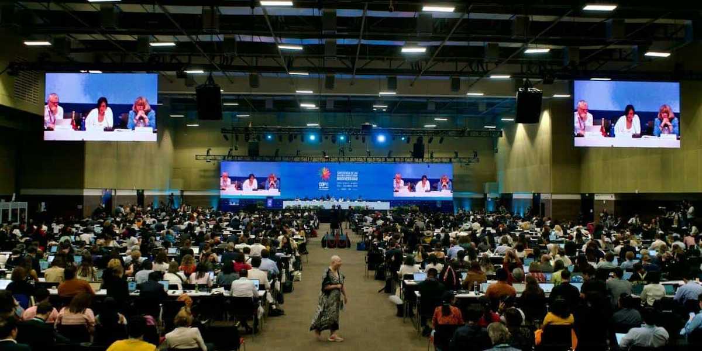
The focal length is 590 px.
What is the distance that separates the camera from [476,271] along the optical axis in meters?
9.46

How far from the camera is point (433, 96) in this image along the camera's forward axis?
30547 millimetres

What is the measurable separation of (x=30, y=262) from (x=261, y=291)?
12.0 feet

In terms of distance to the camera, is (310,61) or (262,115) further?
(262,115)

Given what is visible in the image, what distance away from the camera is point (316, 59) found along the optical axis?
24734 millimetres

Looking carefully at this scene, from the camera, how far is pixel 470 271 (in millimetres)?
9500

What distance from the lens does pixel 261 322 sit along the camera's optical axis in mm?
9570

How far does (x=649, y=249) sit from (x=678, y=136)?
561 cm

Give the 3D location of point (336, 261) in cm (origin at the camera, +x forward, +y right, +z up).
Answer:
(859, -21, -125)

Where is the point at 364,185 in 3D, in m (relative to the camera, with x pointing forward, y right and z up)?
(40.94, 0.92, -0.71)

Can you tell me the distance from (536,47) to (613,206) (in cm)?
975

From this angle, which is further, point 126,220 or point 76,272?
point 126,220

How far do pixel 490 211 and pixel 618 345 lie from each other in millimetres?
36148

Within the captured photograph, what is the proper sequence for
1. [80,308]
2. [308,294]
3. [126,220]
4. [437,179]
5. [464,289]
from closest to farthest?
[80,308]
[464,289]
[308,294]
[126,220]
[437,179]

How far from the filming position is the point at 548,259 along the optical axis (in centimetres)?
1090

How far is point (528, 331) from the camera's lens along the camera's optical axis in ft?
21.3

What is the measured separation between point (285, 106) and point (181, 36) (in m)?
17.4

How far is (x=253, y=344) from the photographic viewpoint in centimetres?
859

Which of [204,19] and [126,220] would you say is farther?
[126,220]

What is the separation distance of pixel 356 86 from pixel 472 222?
30.7 ft

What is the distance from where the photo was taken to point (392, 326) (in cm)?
999

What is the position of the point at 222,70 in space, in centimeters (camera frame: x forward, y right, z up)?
(2045, -447, 365)

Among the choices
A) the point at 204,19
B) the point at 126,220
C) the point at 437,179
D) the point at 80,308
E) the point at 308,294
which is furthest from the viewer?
the point at 437,179
